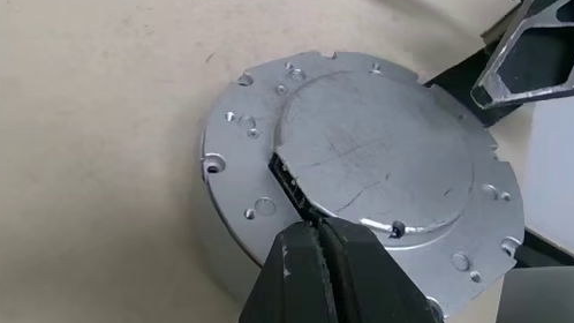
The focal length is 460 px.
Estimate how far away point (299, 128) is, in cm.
11.7
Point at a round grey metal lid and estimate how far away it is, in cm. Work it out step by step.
Location: (384, 152)
Edges: (205, 129), (523, 216)
Size in pixels = √((523 - 205)² + (216 - 129)²) = 330 px
Real size ≈ 8.9 cm
Depth = focal length · real size / size in pixels = 460 · 8.9 / 330 = 12.4 cm
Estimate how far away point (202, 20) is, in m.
0.18
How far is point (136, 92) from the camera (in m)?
0.15
